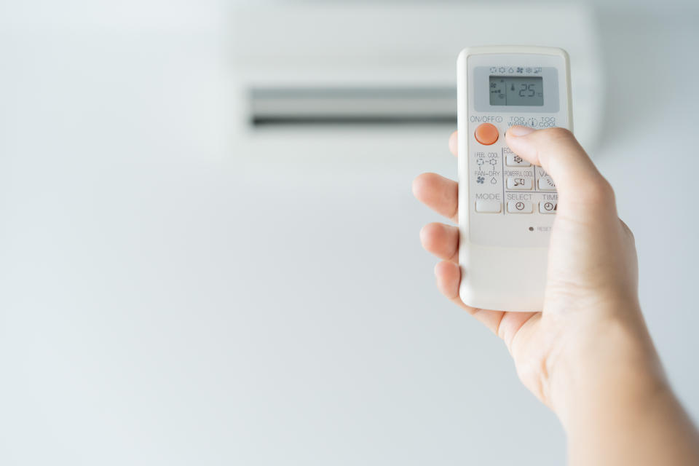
Q: Camera-to-wall-mounted air conditioner range?
A: 1.81 m.
Q: Can u tell how long the wall-mounted air conditioner is
A: 0.78 m.
